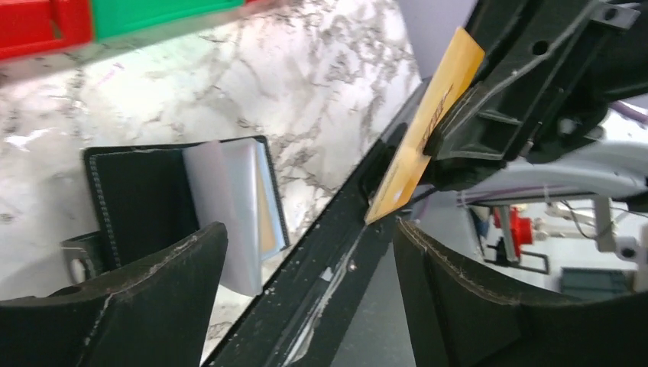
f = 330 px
[request] Give the along-axis distance from the fingertip plane to the gold card at (462, 59).
[reply] 5.1 cm
[request] left or right of the gripper, the gold card at (462, 59)?
[reply] Right
